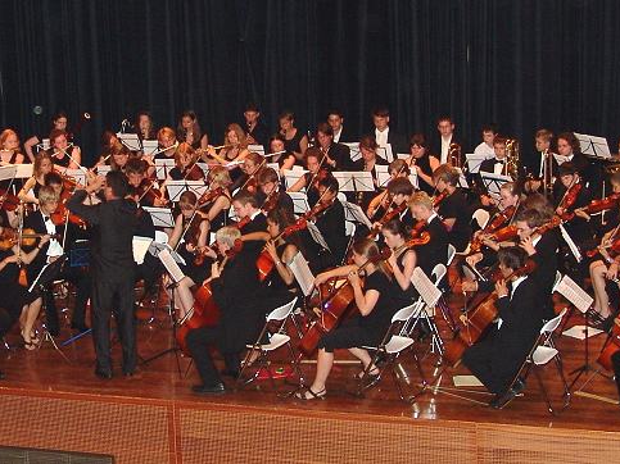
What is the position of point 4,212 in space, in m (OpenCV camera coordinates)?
(-2.32, -0.15, 11.38)

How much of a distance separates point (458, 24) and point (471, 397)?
236 inches

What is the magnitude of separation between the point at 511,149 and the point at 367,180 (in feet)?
4.71

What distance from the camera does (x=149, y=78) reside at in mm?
16546

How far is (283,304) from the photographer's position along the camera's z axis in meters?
10.3

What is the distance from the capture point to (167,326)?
11843 mm

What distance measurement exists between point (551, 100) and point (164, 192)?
457 centimetres

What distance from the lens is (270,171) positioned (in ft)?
38.7

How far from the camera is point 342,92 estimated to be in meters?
15.8

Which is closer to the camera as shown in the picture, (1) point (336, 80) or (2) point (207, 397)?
(2) point (207, 397)

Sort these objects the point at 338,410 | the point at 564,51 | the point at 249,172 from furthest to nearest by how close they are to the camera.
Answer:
the point at 564,51 → the point at 249,172 → the point at 338,410

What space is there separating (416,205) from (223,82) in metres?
5.79

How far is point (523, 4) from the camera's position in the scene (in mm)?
14928

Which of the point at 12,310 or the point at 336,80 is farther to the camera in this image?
the point at 336,80

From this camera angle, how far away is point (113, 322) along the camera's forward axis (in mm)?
12150

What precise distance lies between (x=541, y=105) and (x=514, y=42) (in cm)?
67

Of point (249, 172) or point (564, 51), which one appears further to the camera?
point (564, 51)

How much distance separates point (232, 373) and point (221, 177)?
6.09ft

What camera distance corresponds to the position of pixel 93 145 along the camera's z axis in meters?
16.9

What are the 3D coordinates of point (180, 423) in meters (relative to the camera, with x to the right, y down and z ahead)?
(-0.86, 1.28, 10.04)

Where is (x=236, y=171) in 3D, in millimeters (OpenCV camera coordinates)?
(-661, -551, 13650)

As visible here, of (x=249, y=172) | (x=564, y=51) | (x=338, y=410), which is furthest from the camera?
(x=564, y=51)

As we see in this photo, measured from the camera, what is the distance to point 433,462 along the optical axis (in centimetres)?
967
